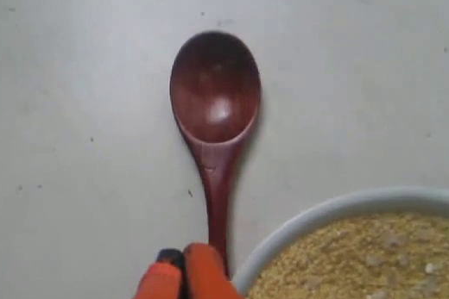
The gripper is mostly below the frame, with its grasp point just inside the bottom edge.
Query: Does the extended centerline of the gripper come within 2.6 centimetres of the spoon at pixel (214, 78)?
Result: no
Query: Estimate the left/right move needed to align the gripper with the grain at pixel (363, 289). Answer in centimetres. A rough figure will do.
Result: 7 centimetres right
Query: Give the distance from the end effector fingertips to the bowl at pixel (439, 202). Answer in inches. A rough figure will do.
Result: 4 inches
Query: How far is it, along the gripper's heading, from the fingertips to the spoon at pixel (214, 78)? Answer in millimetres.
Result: 96 millimetres
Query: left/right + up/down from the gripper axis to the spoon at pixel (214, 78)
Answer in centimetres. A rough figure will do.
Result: 2 centimetres right, then 4 centimetres up
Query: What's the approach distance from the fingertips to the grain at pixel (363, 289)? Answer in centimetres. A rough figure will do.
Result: 4 centimetres
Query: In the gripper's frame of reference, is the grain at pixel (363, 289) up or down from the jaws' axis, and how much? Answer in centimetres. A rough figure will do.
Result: 3 centimetres down
